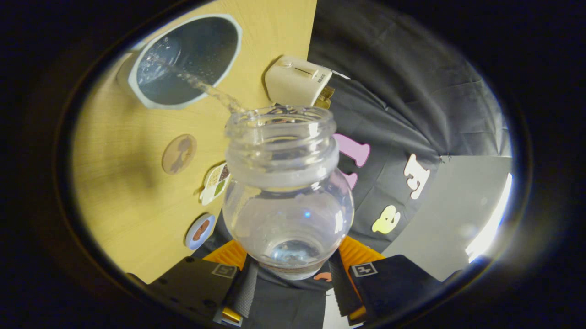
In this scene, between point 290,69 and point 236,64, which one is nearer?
point 236,64

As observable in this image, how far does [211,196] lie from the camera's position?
44.9cm

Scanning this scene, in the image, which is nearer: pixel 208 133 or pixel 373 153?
pixel 208 133

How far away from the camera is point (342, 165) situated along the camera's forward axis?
0.809 m

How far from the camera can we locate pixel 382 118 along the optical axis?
2.625ft

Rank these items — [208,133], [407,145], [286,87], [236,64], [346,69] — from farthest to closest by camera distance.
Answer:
[407,145] → [346,69] → [286,87] → [208,133] → [236,64]

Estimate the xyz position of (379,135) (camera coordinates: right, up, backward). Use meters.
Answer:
(0.521, 0.254, -0.810)

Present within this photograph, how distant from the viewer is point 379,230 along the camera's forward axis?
0.861 metres

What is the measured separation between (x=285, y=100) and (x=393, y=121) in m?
0.797

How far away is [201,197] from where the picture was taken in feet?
1.248

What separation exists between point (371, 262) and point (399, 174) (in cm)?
101.3

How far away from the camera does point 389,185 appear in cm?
84.0

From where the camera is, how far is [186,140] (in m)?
0.210

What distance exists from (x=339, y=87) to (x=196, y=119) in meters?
0.868

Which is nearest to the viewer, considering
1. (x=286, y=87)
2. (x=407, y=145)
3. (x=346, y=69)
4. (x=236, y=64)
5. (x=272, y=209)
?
(x=272, y=209)

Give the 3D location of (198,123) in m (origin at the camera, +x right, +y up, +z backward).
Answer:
(-0.179, 0.100, -0.222)

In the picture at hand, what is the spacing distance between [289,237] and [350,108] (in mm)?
916

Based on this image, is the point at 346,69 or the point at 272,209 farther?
the point at 346,69

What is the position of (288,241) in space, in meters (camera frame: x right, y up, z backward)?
(-0.004, -0.044, -0.072)

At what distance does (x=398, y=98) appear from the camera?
699 millimetres

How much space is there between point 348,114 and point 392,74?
449 millimetres

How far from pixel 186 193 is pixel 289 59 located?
0.473 metres

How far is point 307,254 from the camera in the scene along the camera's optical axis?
0.072 m
